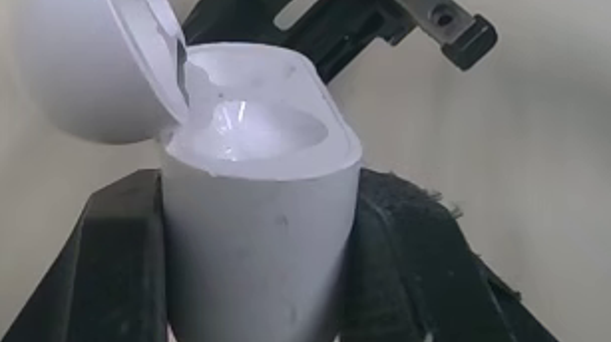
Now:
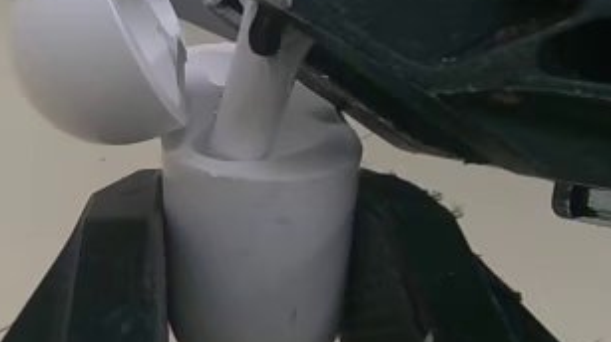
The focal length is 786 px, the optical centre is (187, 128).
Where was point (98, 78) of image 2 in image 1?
moved
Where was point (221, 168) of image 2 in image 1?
moved
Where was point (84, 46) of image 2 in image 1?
moved
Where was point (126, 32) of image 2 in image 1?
moved
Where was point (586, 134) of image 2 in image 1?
on the gripper
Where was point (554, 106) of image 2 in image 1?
on the gripper
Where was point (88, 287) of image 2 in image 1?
on the gripper
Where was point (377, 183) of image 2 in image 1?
on the gripper
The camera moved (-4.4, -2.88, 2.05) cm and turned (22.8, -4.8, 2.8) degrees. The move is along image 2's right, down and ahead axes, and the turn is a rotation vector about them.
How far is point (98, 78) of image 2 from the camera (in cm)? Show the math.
Same point in image 1: it moved, so can't triangulate
Estimated depth ≈ 7.5 cm
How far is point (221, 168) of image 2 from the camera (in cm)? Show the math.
Same point in image 1: it moved, so can't triangulate
Estimated depth ≈ 7.6 cm
